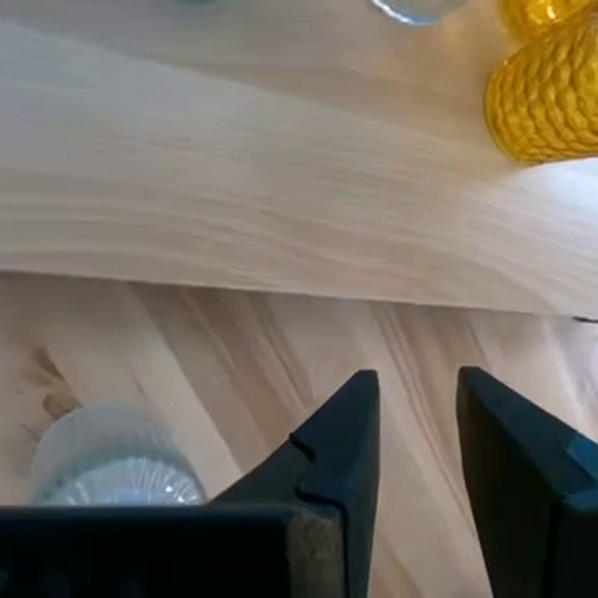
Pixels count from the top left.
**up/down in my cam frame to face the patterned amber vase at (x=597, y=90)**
up

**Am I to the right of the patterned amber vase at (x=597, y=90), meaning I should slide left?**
nope

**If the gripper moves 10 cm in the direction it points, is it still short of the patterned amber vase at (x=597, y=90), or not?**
yep

